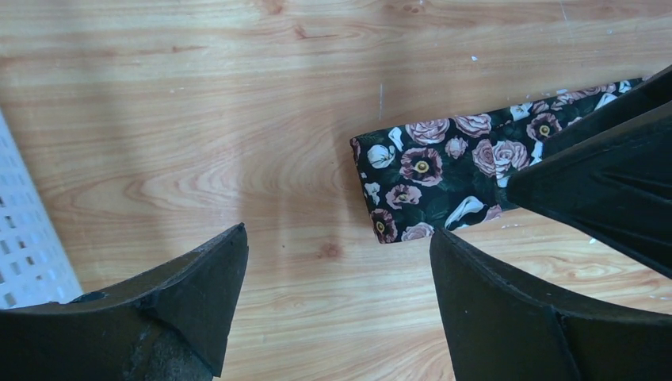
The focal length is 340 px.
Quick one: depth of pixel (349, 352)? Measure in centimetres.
It's about 24.3 cm away.
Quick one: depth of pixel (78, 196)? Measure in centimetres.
It's about 20.7 cm away.
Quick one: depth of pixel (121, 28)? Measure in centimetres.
It's about 20.0 cm away.
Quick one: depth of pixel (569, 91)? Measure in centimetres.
It's about 24.2 cm away.
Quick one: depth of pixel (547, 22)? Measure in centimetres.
It's about 23.4 cm away.
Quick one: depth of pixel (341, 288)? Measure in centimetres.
It's about 23.6 cm away.
